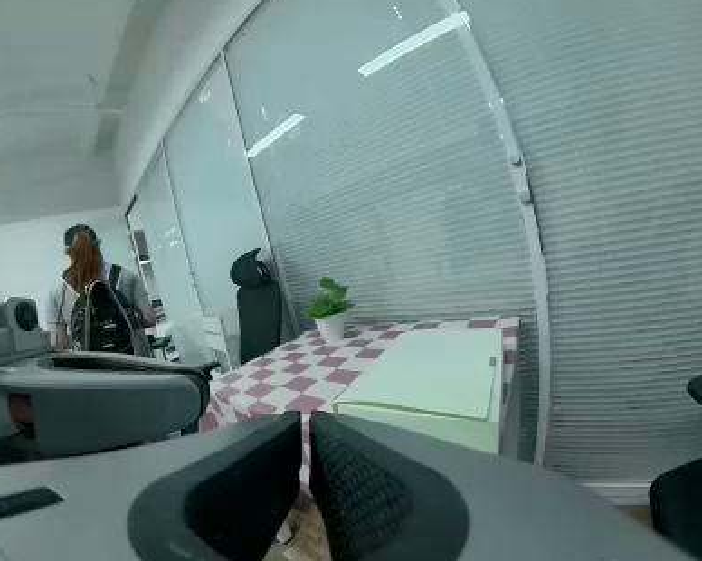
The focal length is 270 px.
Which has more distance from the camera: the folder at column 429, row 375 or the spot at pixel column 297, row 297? spot at pixel column 297, row 297
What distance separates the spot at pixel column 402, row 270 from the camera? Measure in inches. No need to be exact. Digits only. 38
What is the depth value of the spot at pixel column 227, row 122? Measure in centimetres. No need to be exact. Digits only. 131
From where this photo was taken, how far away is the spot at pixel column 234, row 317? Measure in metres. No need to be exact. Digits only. 1.61
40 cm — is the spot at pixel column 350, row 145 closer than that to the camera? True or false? false
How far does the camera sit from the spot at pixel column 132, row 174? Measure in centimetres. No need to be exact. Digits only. 234
